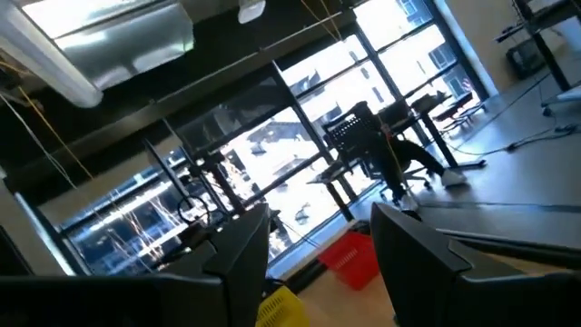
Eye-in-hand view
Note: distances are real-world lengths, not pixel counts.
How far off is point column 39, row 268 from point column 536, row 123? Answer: It comes to 5322 mm.
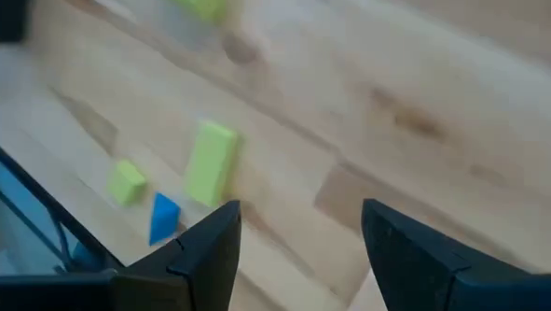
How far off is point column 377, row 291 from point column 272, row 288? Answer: It comes to 82 mm.
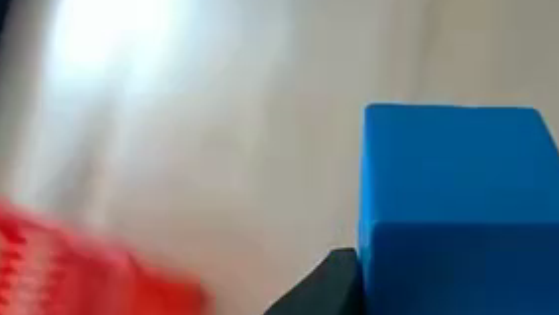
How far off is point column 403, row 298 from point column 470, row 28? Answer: It comes to 174 mm.
